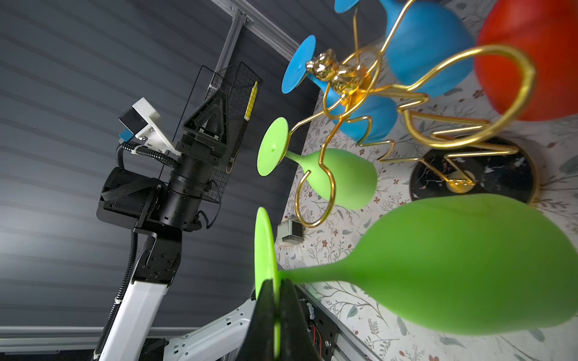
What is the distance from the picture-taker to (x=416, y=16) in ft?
0.732

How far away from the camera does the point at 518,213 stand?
0.345 ft

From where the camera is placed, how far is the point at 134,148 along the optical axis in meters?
0.299

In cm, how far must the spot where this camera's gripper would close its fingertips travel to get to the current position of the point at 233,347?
45.3

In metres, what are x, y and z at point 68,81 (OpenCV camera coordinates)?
(-0.533, -0.225, 0.514)

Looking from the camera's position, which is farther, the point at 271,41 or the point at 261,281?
the point at 271,41

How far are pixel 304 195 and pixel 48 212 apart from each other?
693mm

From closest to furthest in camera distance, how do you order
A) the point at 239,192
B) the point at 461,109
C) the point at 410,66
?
the point at 410,66 < the point at 461,109 < the point at 239,192

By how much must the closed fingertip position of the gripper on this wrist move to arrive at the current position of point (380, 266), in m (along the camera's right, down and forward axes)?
(0.056, -0.005, 0.013)

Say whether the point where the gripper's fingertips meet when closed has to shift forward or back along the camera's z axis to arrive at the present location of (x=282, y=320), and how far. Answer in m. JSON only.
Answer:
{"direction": "back", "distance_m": 0.025}

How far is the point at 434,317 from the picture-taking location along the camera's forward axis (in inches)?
3.90

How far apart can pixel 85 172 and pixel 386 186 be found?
758mm

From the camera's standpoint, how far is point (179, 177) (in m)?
0.307

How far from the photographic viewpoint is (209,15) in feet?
2.187

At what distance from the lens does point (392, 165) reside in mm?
452

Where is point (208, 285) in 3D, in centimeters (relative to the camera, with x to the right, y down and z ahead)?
(-24.2, 35.6, 70.6)

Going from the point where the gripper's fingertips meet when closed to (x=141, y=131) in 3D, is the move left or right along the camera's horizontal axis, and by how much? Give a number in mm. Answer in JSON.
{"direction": "left", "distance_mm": 197}

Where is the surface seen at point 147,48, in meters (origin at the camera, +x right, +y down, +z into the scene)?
(-0.379, -0.347, 0.589)

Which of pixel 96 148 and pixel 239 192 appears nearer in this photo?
pixel 96 148

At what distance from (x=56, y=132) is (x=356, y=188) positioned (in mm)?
715

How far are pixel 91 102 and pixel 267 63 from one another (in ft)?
1.824

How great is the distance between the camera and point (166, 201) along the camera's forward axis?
12.15 inches

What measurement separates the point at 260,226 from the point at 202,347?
1.376ft

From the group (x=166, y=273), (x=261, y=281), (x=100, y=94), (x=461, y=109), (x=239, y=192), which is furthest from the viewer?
(x=239, y=192)

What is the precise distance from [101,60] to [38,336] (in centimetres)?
68.1

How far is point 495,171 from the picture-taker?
291mm

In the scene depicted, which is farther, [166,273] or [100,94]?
[100,94]
